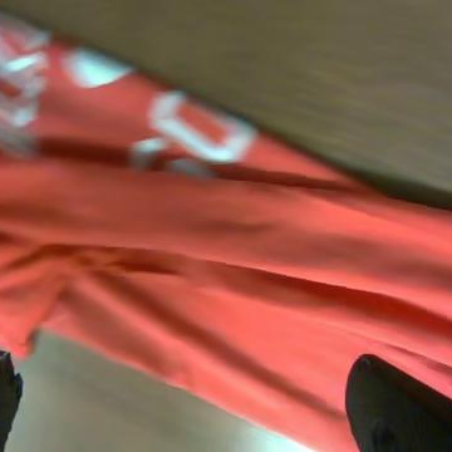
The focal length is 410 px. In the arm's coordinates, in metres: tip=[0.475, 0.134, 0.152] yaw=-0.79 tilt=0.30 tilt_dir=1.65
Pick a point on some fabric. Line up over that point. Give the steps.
Fabric: pixel (75, 207)
Spot straight below the gripper: (243, 223)
Offset right in the image ≈ -0.109 m
Offset up in the image ≈ 0.004 m
Image right, in the arm's axes = (cos(yaw), sin(yaw)) = (cos(-0.79), sin(-0.79)) = (0.704, -0.710)
Image up, in the arm's axes = (-sin(yaw), cos(yaw)) = (0.710, 0.704)
Move = offset right · image right + offset up · image up = -0.109 · (0.704, -0.710) + 0.004 · (0.710, 0.704) = (-0.074, 0.080) m
Target = tip + move = (0.475, 0.134) + (-0.074, 0.080) = (0.401, 0.214) m
Length of the move = √((-0.074)² + 0.080²) = 0.109 m
Lined up to begin with (within 0.02 m)? 0.109 ≥ 0.02, so no
